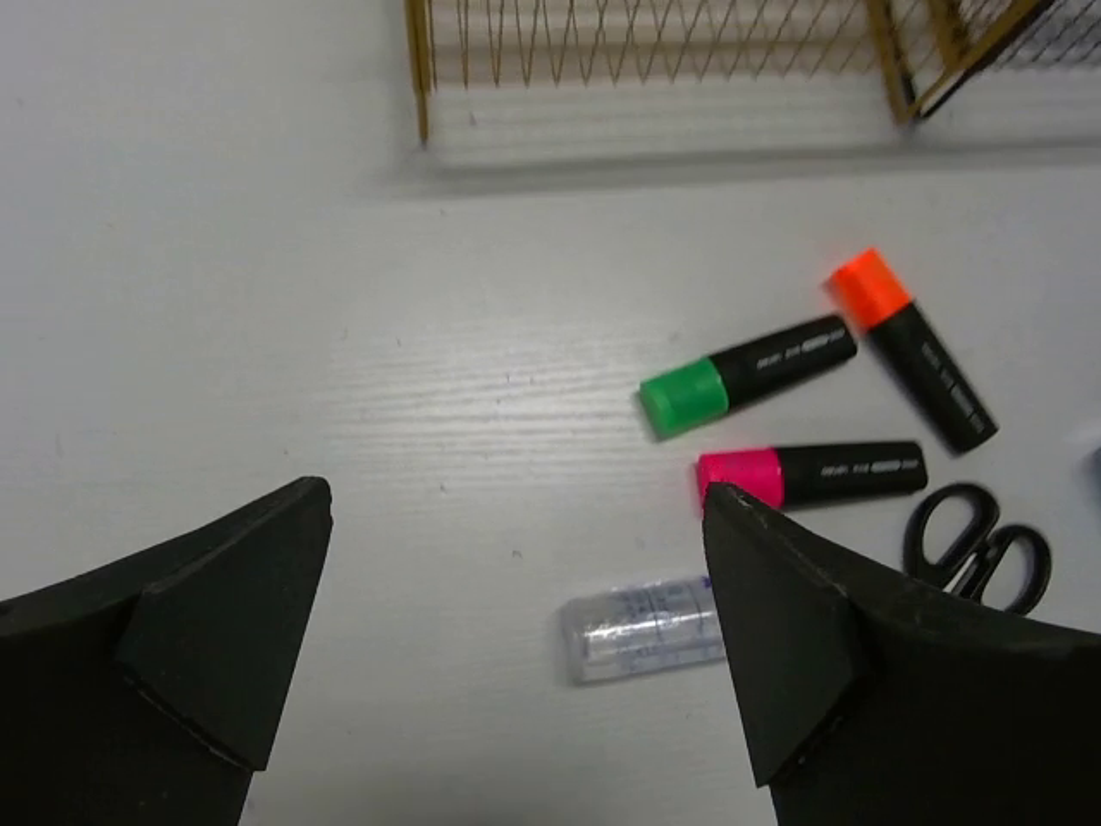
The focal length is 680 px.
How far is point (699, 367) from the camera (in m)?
0.300
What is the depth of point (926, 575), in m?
0.300
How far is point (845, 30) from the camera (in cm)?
36.5
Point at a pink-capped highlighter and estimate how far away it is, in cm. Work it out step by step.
Position in the image: (800, 474)
Edges: (809, 446), (814, 504)
Size in pixels = √((814 - 809)² + (504 - 446)²) = 58 px
True size ≈ 2.6 cm
Depth = focal length × true size / size in pixels = 680 × 2.6 / 58 = 30.5 cm
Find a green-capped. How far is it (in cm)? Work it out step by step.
Position in the image: (685, 396)
Edges: (647, 412), (721, 384)
Size in pixels = √((721 - 647)² + (412 - 384)²) = 79 px
True size ≈ 3.5 cm
Depth = focal length × true size / size in pixels = 680 × 3.5 / 79 = 30.1 cm
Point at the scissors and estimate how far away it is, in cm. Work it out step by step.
Position in the image: (965, 568)
Edges: (914, 515), (1048, 582)
Size in pixels = √((1048 - 914)² + (582 - 515)²) = 150 px
True size ≈ 6.8 cm
Depth = focal length × true size / size in pixels = 680 × 6.8 / 150 = 30.8 cm
